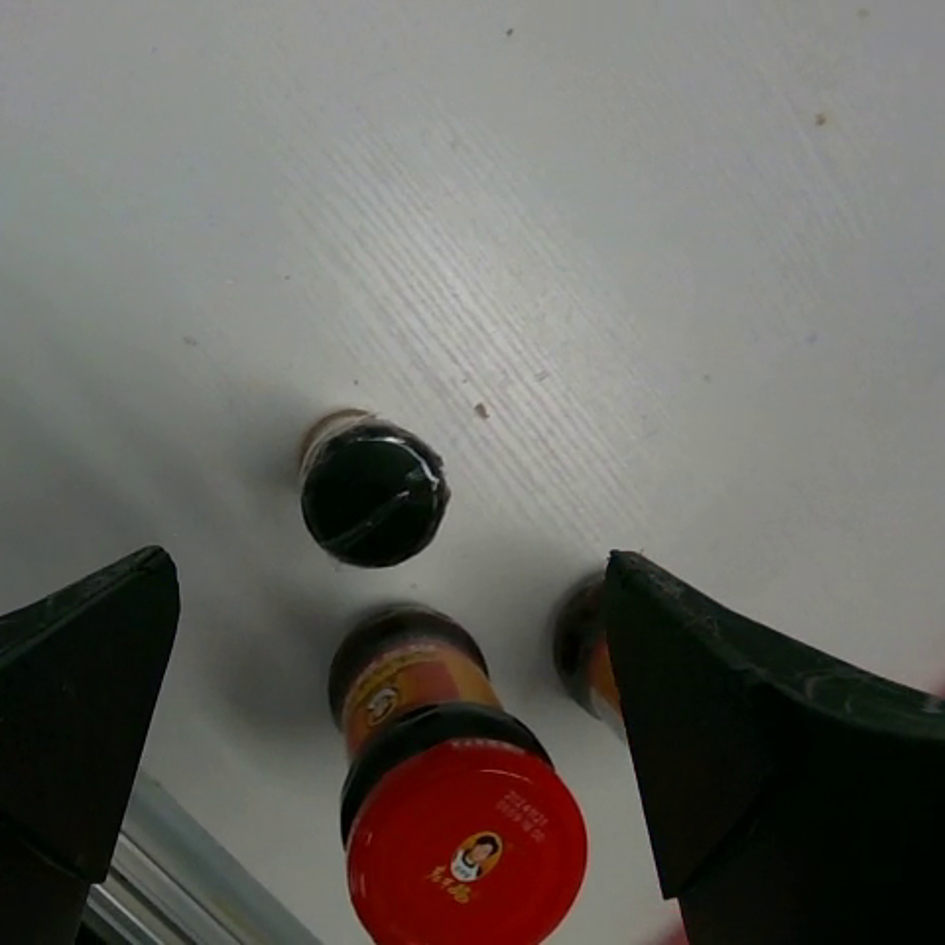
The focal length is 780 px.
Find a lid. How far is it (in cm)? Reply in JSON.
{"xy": [465, 851], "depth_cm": 20.3}
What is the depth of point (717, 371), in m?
0.335
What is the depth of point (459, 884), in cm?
20.5
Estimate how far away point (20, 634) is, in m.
0.098
